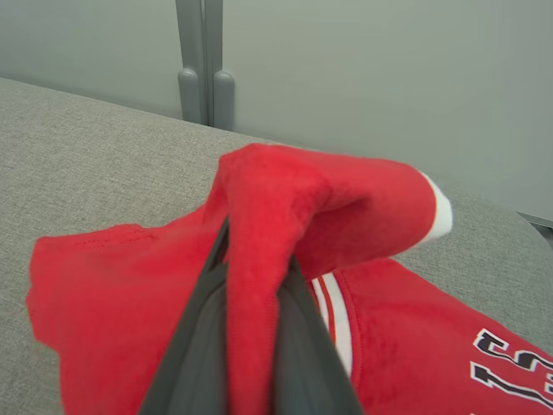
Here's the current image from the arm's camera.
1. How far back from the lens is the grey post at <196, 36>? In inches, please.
19.9
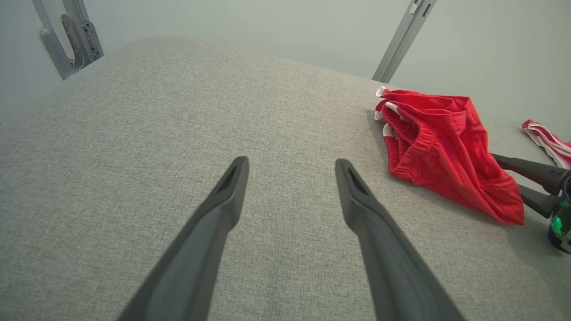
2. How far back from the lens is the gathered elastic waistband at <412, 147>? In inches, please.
9.2
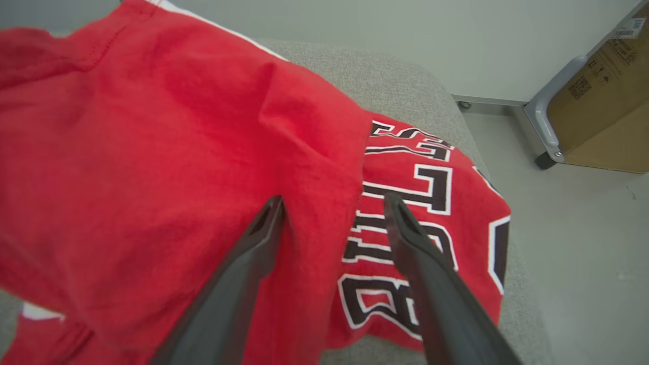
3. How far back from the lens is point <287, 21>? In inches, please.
20.3
